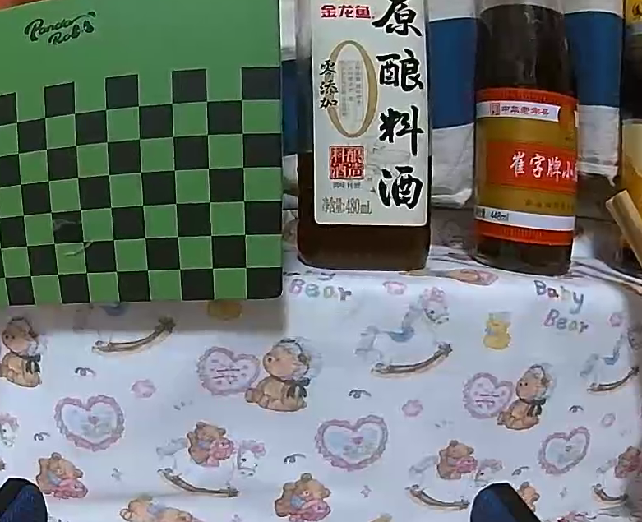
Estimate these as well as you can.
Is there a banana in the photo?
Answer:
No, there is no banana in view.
How far away does the green checkered box at pixel 94,151 sit from the point where this was shot in millimetres?
Answer:
182 mm
whats closer to the camera the spot at pixel 483,132 or the spot at pixel 96,242
Answer:
the spot at pixel 96,242
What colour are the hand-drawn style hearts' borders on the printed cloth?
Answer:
The heart borders are pink.
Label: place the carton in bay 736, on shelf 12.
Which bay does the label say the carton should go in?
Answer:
The carton should go in bay 736.
Please estimate how far the green checkered box at pixel 94,151 lies from the spot at pixel 96,242. Report lengths in millimetres.
Answer:
37 mm
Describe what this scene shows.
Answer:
Dark bottles with Chinese labels stand beside a checkered item on a white cloth printed with teddy bears, hearts and rocking horses. A striped cloth hangs behind the bottles. Two dark tips, likely from the gripper, show at the bottom corners.
